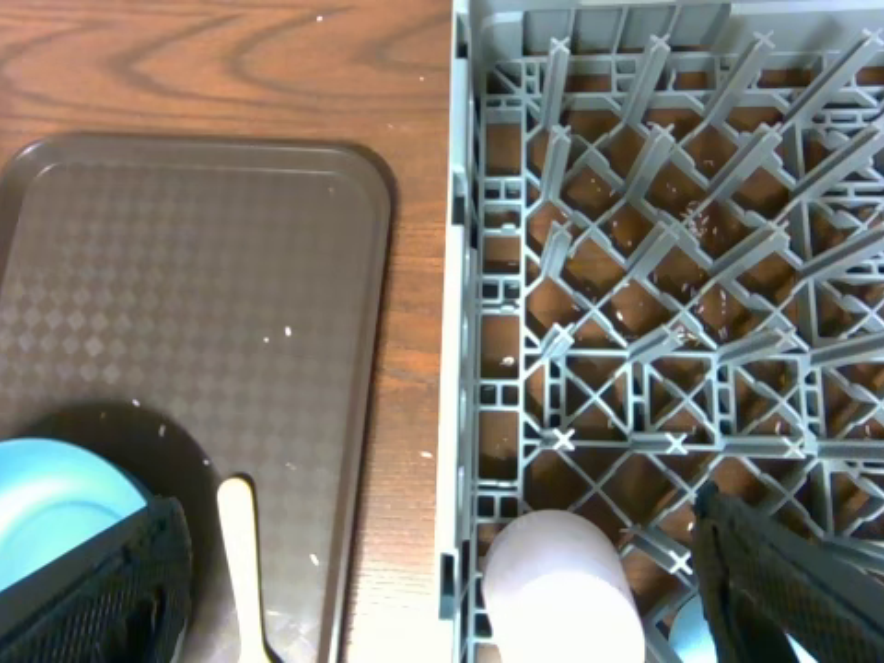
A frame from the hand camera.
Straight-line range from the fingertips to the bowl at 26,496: 0.405 metres.
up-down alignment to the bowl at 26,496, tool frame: 0.192 metres down.
